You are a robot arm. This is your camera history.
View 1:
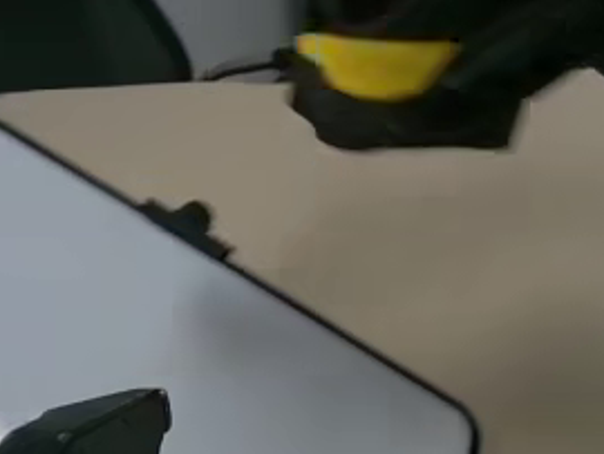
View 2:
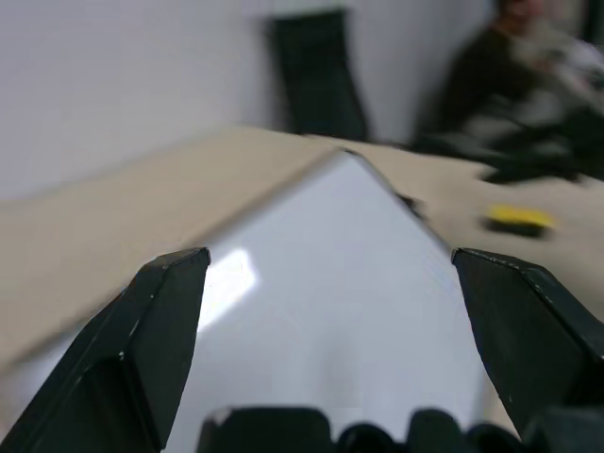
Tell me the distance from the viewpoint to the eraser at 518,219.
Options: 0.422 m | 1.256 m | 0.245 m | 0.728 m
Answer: 0.422 m
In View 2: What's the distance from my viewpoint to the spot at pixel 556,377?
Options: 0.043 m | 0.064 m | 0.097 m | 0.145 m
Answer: 0.064 m
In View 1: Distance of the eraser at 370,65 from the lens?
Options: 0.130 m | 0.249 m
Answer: 0.249 m
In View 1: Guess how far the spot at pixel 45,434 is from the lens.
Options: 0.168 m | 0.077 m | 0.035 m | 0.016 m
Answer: 0.077 m
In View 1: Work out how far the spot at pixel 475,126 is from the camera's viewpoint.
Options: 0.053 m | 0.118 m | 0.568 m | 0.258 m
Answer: 0.258 m
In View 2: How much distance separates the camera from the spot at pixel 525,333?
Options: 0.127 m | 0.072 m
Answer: 0.072 m
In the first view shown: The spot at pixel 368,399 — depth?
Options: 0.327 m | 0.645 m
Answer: 0.327 m
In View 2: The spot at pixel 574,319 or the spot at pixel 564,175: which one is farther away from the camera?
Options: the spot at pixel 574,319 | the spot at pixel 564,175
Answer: the spot at pixel 564,175
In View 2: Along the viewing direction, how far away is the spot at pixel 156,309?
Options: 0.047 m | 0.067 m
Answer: 0.067 m
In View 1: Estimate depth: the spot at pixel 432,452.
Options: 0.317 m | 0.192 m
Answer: 0.317 m
